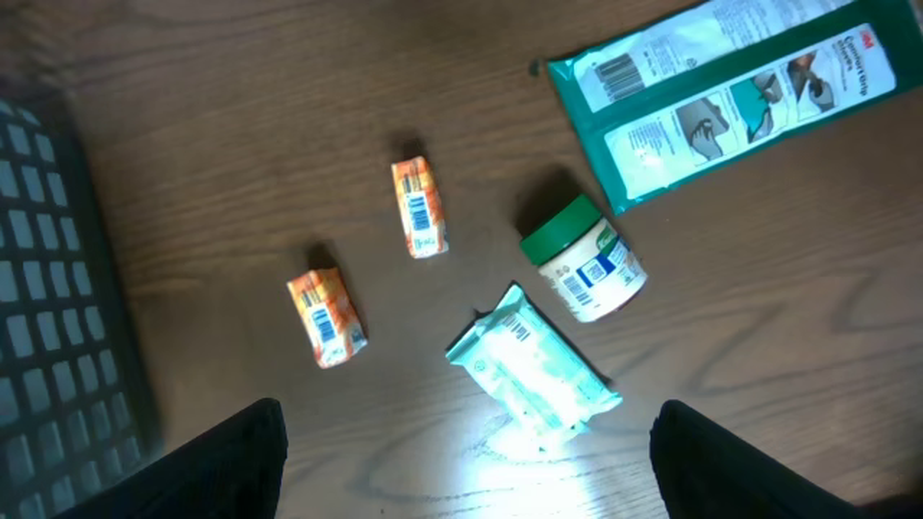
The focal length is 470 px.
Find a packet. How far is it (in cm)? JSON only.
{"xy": [511, 351], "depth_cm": 39.1}
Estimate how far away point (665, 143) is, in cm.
38.7
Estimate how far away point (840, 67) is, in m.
0.39
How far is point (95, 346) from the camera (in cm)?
35.8
